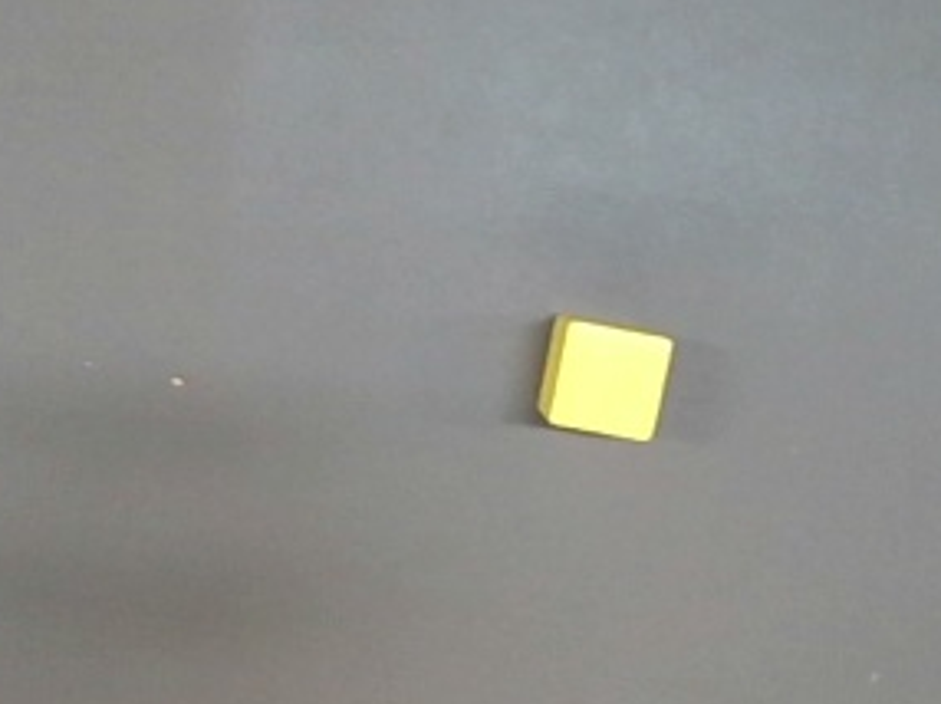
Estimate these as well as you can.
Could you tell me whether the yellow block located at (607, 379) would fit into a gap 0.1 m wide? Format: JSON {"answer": true}
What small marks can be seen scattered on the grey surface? A few tiny pale specks
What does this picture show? It shows a single yellow block with slightly rounded corners lying on a grey surface that has a few tiny pale specks on it.
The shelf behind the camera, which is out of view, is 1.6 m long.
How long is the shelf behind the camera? The shelf behind the camera is 1.6 m long.
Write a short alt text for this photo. A yellow block sits on a plain grey surface.
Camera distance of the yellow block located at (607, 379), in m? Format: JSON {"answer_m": 0.601}
